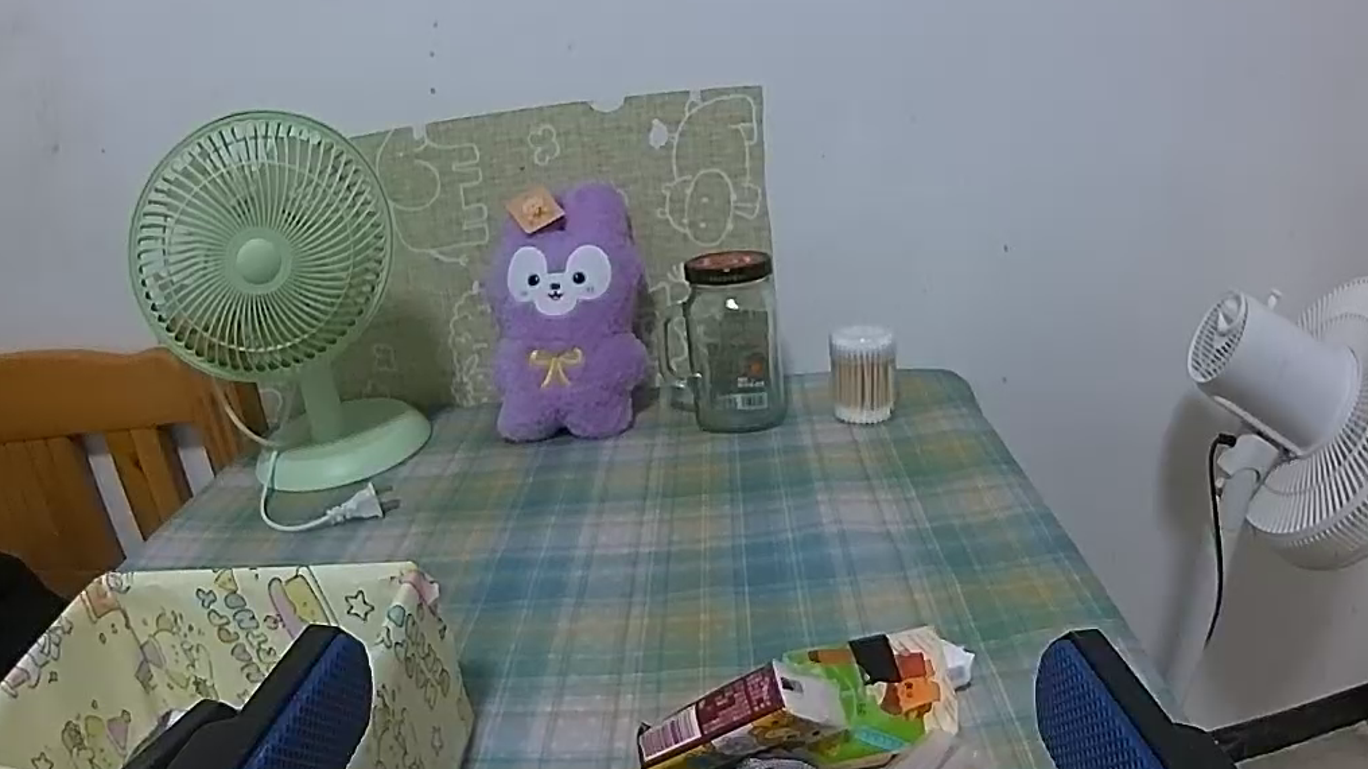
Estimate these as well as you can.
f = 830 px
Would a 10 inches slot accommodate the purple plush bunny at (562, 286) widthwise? Yes
